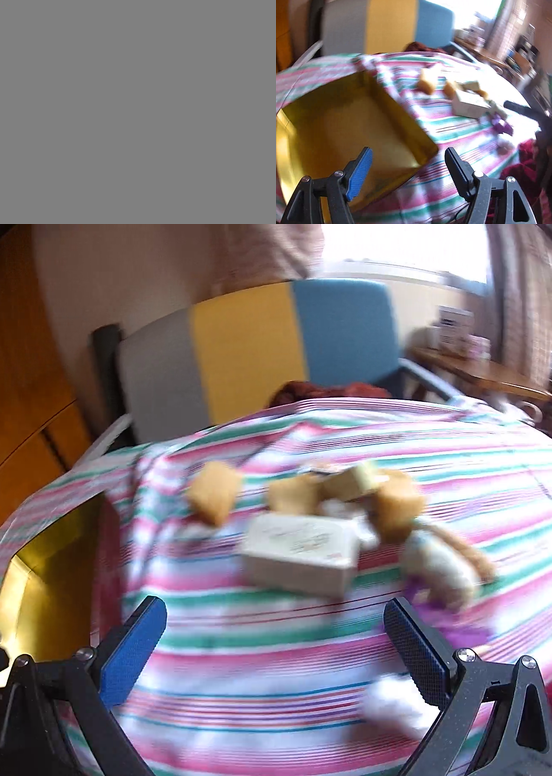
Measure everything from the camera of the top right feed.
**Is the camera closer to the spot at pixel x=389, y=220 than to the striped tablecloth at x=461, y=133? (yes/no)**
Yes

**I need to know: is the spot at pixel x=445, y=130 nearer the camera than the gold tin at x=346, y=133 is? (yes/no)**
No

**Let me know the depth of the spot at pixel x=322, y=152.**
Roughly 189 millimetres

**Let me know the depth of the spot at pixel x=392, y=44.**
Roughly 869 millimetres

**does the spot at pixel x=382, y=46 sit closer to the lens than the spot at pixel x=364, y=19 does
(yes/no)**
No

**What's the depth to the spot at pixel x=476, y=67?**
Roughly 728 millimetres

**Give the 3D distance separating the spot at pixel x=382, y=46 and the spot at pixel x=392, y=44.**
Roughly 77 millimetres

